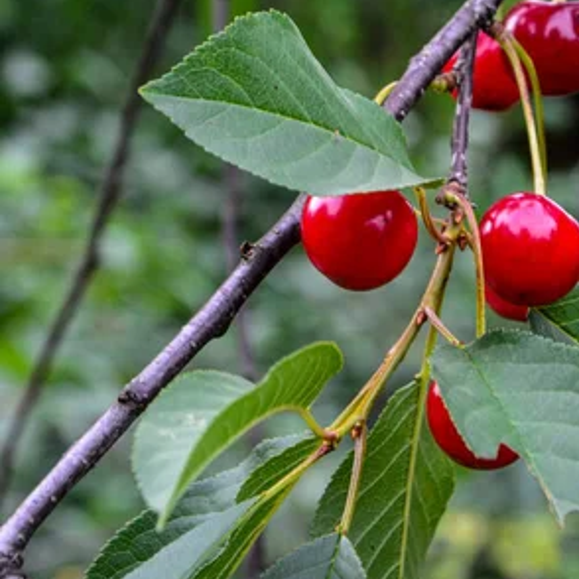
Please estimate how far the red cherry at (359, 237) lies from pixel (556, 26). Answer in cm.
The distance is about 7.4 centimeters.
Of the red cherry at (359, 237) and pixel (556, 26), which sits deeper in the scene?
It would be pixel (556, 26).
How far are the green leaf at (282, 113) and pixel (375, 428) from each other, in cm?
I get 6.0 centimeters.
how far away is the green leaf at (282, 113) from the camera in this shot
Answer in cm.
Estimated at 29.5 centimeters.
I'd like the distance from the camera to pixel (278, 105). Answer in cm.
29.5 centimeters or so.
need distance pixel (278, 105) to pixel (434, 455)
Answer in cm.
My estimate is 7.2 centimeters.
How far is pixel (375, 428) from me, looking through this camera, in cm?
The camera is 31.4 centimeters from pixel (375, 428).
